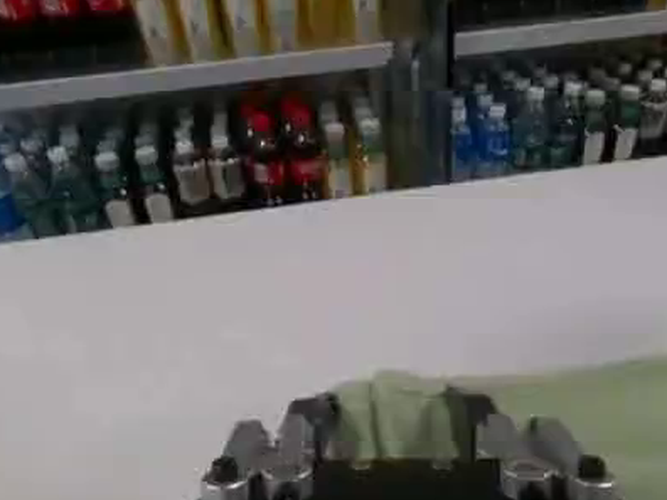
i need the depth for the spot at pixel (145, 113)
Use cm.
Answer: I'd estimate 121.7 centimetres.
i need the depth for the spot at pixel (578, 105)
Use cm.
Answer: I'd estimate 111.6 centimetres.
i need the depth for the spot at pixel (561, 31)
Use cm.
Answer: I'd estimate 103.7 centimetres.
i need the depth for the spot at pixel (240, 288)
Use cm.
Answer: I'd estimate 30.8 centimetres.
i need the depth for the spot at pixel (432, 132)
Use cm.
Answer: I'd estimate 102.5 centimetres.
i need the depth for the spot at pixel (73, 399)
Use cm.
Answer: I'd estimate 24.7 centimetres.
